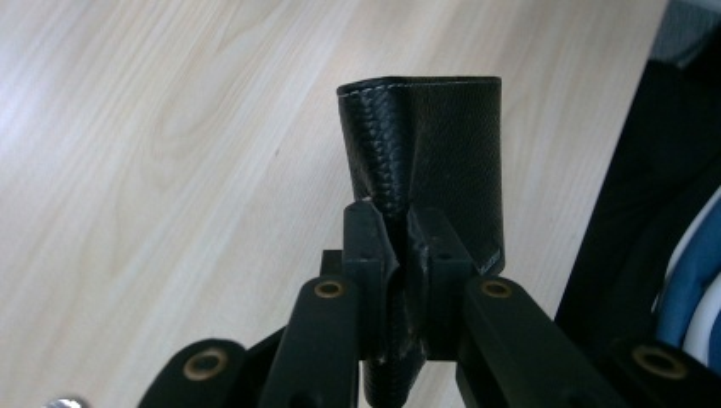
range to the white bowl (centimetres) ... not in the image
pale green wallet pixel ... not in the image
